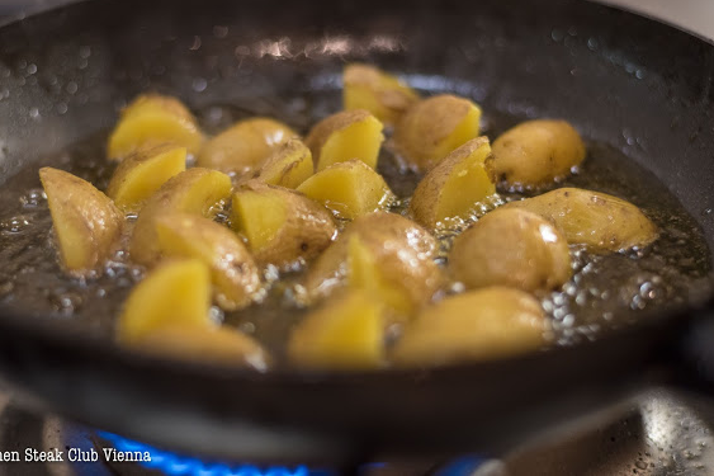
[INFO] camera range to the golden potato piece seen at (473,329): 36.0 centimetres
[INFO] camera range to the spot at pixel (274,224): 42.9 centimetres
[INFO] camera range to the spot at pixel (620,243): 44.2 centimetres
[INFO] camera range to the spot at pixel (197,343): 34.8 centimetres
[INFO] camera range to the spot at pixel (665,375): 34.5 centimetres
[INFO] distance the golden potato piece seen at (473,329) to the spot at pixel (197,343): 8.2 centimetres
